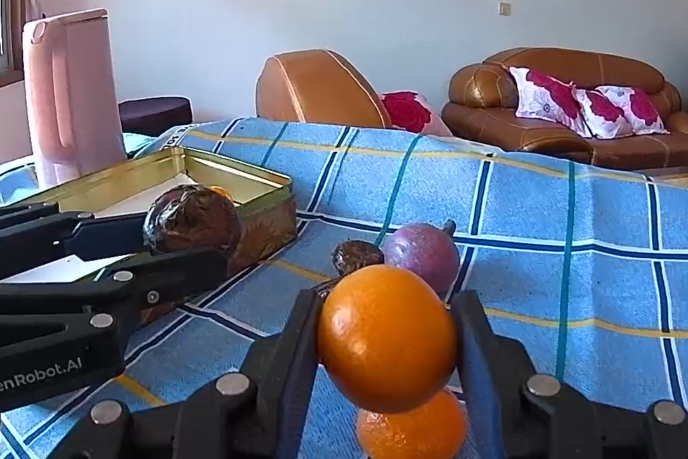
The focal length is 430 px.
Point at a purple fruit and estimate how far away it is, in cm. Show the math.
Location: (423, 251)
Edge pixels: (397, 229), (459, 266)
Span in pixels = sqrt((459 - 397)**2 + (266 - 229)**2) = 72 px
Real span ~ 4.8 cm
Distance = focal length * real span / span in pixels = 430 * 4.8 / 72 = 28.7 cm
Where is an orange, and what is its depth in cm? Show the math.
Location: (384, 330)
Edge pixels: (330, 375), (441, 302)
Span in pixels = sqrt((441 - 330)**2 + (375 - 302)**2) = 133 px
Real span ~ 3.2 cm
Distance = focal length * real span / span in pixels = 430 * 3.2 / 133 = 10.3 cm
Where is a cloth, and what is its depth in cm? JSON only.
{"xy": [560, 266], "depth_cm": 30.8}
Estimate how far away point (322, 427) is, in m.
0.187
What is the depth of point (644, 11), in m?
2.979
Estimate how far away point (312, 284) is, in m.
0.306
